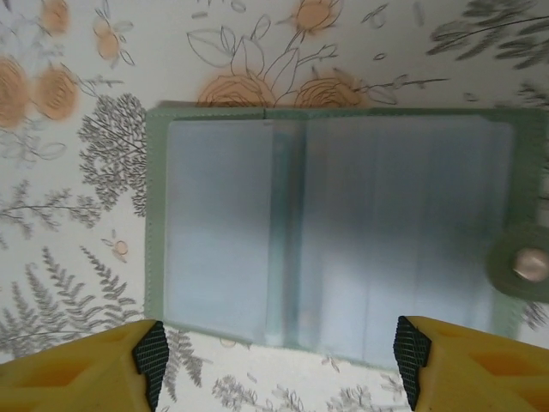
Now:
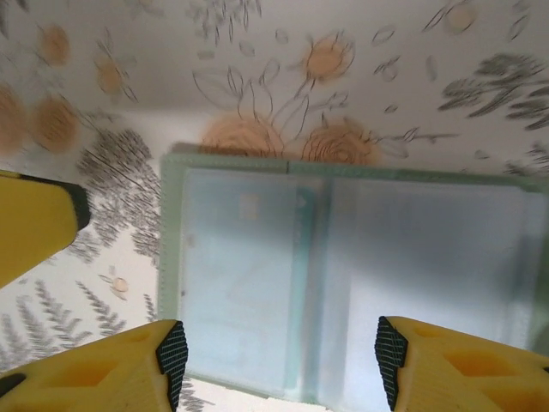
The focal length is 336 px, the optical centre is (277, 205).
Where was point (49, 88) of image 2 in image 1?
[51, 58]
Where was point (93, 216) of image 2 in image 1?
[94, 181]
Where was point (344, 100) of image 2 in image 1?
[333, 51]
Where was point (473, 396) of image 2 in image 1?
on the gripper
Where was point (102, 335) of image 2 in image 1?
[104, 299]
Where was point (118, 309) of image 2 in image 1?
[119, 271]
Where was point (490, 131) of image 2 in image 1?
[479, 73]
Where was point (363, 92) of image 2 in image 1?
[352, 41]
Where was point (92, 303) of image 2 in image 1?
[95, 267]
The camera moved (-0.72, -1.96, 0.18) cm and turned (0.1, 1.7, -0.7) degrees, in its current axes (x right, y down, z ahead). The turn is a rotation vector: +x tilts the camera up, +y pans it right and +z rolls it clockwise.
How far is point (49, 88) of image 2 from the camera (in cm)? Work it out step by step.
In image 1: (51, 58)
Lens distortion: small
Corrected for the turn = (51, 58) rotated by (-0.1, -1.7, 0.7) degrees = (38, 53)
Disparity in y = 53 - 88 = -35 px
Pixels from centre = 53 - 205 = -152 px
Depth = (focal length · move down - pixels from centre · move ahead) / disparity = (336 · (-1.96) - (-152) · 0.18) / (-35) = (-658.56 - (-27.36)) / (-35) = -631.2 / (-35) = 18.0 cm
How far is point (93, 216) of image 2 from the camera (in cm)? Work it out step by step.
In image 1: (94, 181)
Lens distortion: small
Corrected for the turn = (94, 181) rotated by (-0.1, -1.7, 0.7) degrees = (81, 179)
Disparity in y = 179 - 216 = -37 px
Pixels from centre = 179 - 205 = -26 px
Depth = (focal length · move down - pixels from centre · move ahead) / disparity = (336 · (-1.96) - (-26) · 0.18) / (-37) = (-658.56 - (-4.68)) / (-37) = -653.88 / (-37) = 17.7 cm
